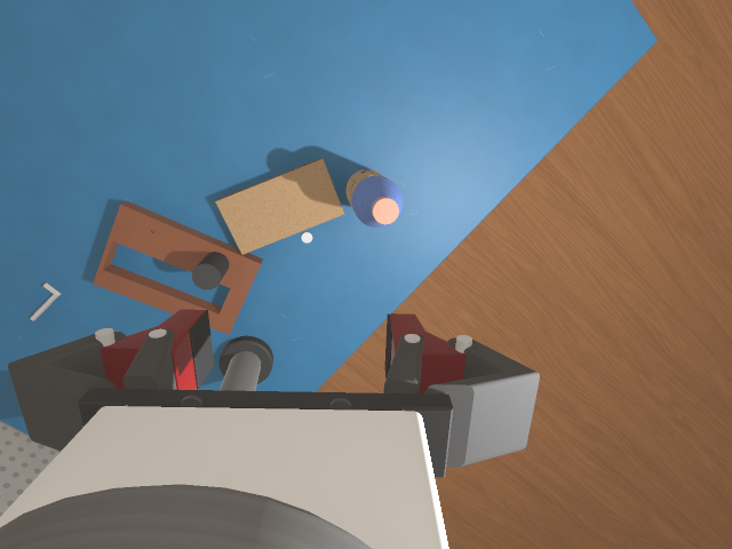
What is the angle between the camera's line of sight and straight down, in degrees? 20
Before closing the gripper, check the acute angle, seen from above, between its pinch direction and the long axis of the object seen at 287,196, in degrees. 22
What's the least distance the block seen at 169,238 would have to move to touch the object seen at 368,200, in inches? 7
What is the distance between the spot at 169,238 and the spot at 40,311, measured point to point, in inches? 10
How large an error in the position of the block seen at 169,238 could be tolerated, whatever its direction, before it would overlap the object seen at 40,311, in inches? 3
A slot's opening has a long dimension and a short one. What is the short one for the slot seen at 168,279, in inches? 2
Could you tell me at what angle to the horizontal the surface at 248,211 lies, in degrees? 0
